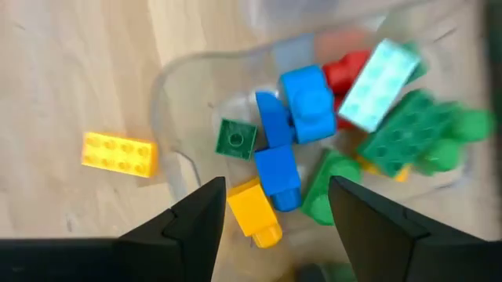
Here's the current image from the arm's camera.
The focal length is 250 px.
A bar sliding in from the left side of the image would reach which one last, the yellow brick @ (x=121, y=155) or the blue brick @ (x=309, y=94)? the blue brick
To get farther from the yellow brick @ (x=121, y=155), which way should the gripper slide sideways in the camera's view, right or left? right
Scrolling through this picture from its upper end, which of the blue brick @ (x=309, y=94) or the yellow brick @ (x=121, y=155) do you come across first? the blue brick
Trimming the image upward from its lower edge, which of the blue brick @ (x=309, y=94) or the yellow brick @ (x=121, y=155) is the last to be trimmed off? the blue brick
